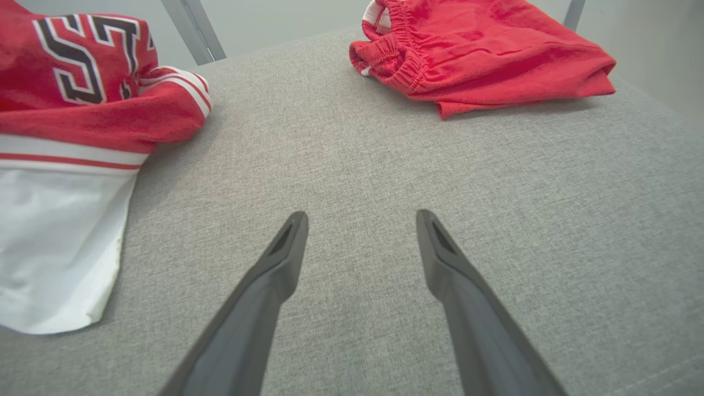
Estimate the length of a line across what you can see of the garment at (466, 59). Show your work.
Actual size ≈ 21.0 cm
Opposite edges: (351, 59), (613, 59)
Apparent size = 613 - 351 = 262 px
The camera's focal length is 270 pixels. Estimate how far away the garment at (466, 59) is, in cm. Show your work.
Distance = focal length * actual size / apparent size = 270 * 21.0 / 262 = 21.6 cm
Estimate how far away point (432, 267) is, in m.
0.088
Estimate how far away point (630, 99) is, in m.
0.205
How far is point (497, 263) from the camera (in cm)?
14.4
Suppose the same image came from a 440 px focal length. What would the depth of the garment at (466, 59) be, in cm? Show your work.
Distance = focal length * actual size / apparent size = 440 * 21.0 / 262 = 35.3 cm
